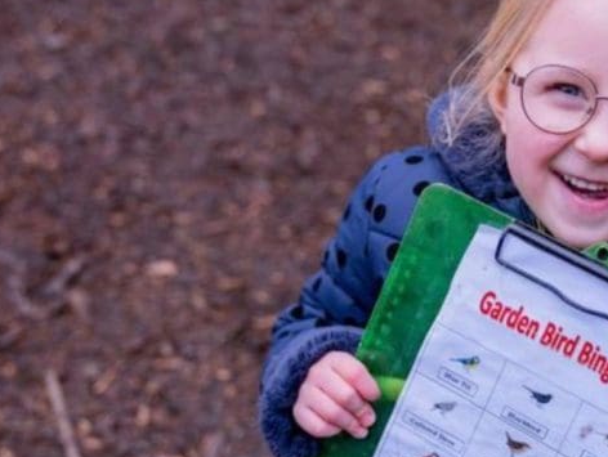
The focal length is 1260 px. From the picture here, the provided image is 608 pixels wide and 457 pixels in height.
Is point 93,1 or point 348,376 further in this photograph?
point 93,1

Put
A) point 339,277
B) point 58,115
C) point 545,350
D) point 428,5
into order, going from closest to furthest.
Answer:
point 545,350 < point 339,277 < point 58,115 < point 428,5

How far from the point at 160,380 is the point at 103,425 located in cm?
22

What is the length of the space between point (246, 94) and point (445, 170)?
2.74 m

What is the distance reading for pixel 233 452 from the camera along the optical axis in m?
3.26

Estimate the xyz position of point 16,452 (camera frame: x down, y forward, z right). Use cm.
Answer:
(56, 317, -72)

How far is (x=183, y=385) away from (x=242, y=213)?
75 cm

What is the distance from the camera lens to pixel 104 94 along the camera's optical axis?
437cm

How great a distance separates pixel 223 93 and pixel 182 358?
1.29 meters

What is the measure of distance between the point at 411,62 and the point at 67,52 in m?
1.28

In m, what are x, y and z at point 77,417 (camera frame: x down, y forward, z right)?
(0.49, 3.27, -0.58)

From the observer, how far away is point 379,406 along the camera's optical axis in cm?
156

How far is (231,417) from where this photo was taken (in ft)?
11.0

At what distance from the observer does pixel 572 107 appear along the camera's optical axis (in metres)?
1.52

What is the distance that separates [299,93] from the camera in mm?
4528

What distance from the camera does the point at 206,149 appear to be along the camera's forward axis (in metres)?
4.19

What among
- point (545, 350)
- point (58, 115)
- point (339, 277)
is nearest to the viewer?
point (545, 350)

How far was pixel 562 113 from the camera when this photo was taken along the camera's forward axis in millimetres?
1524

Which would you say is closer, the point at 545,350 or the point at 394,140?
the point at 545,350

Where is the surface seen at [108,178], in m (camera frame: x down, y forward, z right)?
(-0.16, 4.02, -0.62)

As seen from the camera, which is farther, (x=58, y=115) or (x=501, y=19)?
(x=58, y=115)

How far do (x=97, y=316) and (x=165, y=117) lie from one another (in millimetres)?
980

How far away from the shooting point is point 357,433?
1559 millimetres
